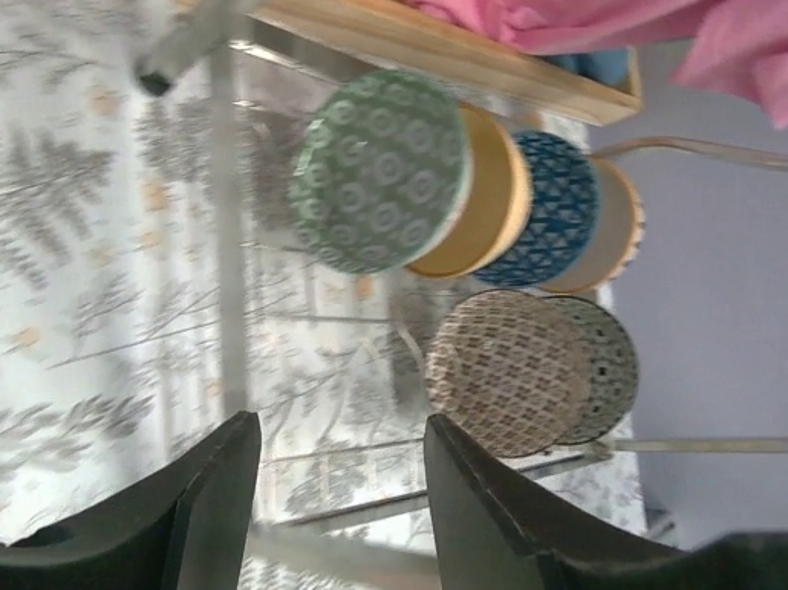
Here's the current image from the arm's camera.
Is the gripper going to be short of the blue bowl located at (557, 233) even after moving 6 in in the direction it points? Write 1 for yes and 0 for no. 1
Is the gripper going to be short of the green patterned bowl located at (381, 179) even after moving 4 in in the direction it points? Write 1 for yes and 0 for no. 1
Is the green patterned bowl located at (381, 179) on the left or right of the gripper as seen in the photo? Right.
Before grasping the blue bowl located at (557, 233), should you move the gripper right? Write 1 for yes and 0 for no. 1
